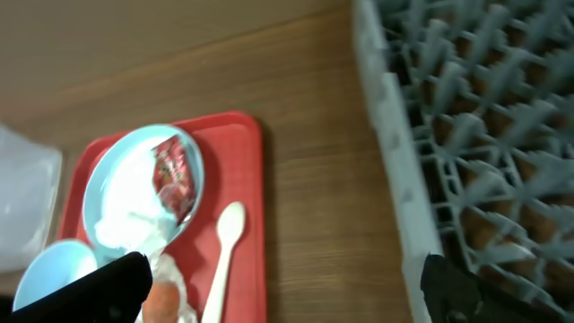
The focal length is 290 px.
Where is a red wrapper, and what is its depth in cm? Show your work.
Location: (175, 175)
Edges: (162, 142), (183, 219)
Apparent size = √((183 − 162)² + (219 − 142)²) = 80 px
Real size ≈ 10.9 cm
Distance from the camera = focal length × real size ÷ apparent size = 290 × 10.9 ÷ 80 = 39.5 cm
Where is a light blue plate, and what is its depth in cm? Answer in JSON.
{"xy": [126, 197], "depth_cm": 40.6}
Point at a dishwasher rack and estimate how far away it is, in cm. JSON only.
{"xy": [474, 107], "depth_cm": 31.7}
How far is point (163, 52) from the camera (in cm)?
48.6
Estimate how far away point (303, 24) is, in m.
0.440
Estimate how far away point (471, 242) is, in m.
0.279
